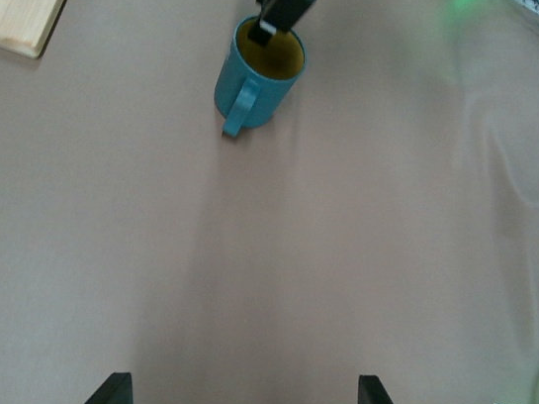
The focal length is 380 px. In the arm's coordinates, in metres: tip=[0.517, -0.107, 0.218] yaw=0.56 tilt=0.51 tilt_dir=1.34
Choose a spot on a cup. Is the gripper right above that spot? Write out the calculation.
Cup: at (259, 79)
Where the gripper would land: (176, 361)
Gap right in the picture ~ 0.059 m
Gap up in the picture ~ 0.271 m
Picture right, in the arm's axes = (cos(yaw), sin(yaw)) = (cos(0.56), sin(0.56)) = (0.847, 0.531)
Picture up, in the arm's axes = (-sin(yaw), cos(yaw)) = (-0.531, 0.847)
Move = gap right * picture right + gap up * picture up = 0.059 * (0.847, 0.531) + 0.271 * (-0.531, 0.847) = (-0.094, 0.261) m
New position = tip + move = (0.517, -0.107) + (-0.094, 0.261) = (0.423, 0.154) m
Distance to move = sqrt((-0.094)**2 + 0.261**2) = 0.277 m
Lined up (within 0.02 m)? 0.277 >= 0.02, so no
